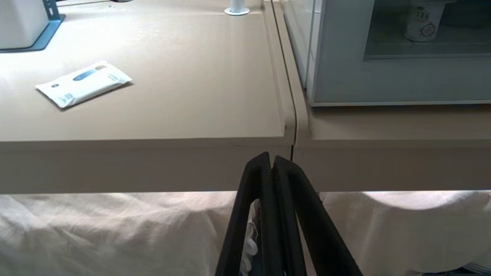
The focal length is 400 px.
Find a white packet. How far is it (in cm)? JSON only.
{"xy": [99, 78], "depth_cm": 64.1}
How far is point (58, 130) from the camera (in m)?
0.545
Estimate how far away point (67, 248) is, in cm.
84.4
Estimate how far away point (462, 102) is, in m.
0.558
